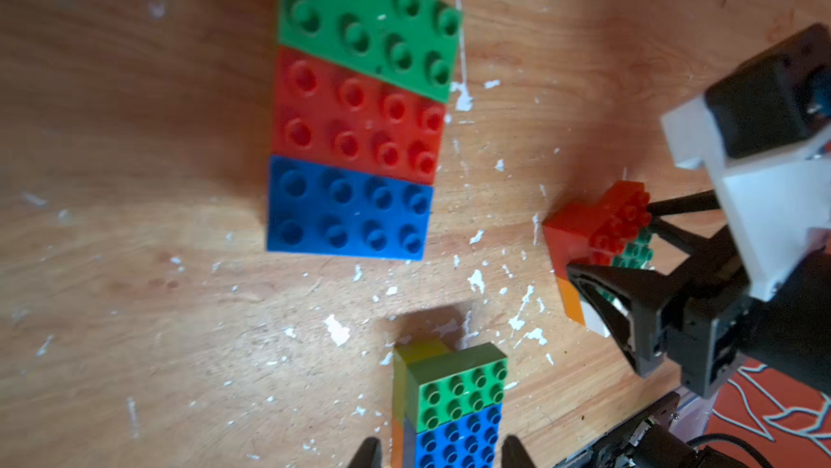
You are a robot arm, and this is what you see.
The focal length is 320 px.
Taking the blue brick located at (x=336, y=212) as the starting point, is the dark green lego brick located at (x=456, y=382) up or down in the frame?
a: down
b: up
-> a: down
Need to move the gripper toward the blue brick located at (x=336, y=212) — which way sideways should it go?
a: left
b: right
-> a: left
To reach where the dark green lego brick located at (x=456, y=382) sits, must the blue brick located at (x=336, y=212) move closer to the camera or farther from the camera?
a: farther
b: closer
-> a: farther
